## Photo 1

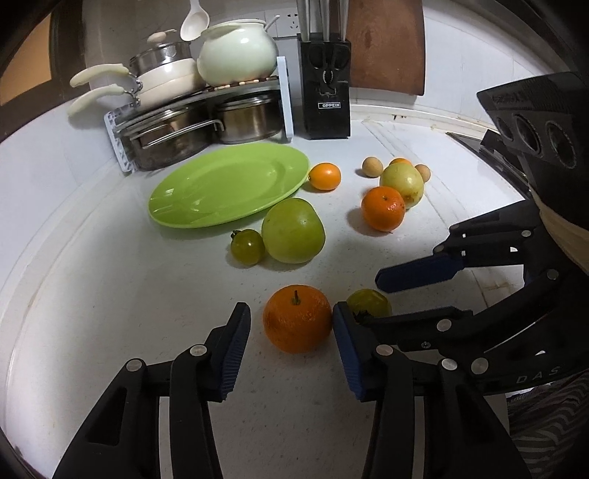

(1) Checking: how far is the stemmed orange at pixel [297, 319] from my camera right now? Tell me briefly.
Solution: That's 11.3 centimetres.
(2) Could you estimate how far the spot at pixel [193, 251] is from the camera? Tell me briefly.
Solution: Roughly 20.8 centimetres.
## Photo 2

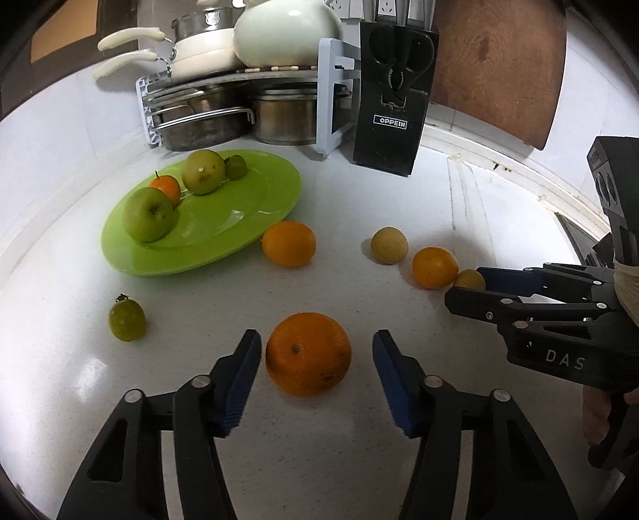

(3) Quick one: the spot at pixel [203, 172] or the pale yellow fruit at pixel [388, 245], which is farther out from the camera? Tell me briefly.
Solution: I'd go with the spot at pixel [203, 172].
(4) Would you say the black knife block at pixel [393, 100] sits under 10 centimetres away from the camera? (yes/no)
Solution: no
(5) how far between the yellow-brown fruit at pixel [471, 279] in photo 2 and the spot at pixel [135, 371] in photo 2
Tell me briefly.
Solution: About 23.8 centimetres, straight-line.
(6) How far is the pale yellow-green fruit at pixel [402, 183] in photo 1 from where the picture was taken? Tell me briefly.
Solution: The pale yellow-green fruit at pixel [402, 183] in photo 1 sits about 19.5 centimetres away.
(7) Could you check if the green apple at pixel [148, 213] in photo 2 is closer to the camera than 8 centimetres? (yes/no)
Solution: no
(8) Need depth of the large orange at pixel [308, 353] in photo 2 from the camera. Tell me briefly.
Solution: It's 10.2 centimetres away.
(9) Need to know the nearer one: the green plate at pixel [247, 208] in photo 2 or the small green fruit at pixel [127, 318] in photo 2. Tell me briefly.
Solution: The small green fruit, I think.
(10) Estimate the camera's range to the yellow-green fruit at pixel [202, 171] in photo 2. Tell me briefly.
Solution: About 21.5 centimetres.
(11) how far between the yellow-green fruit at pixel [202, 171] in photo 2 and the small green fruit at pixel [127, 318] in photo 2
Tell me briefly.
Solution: Somewhere around 16.1 centimetres.
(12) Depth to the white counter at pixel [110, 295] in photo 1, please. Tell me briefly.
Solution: Approximately 17.4 centimetres.
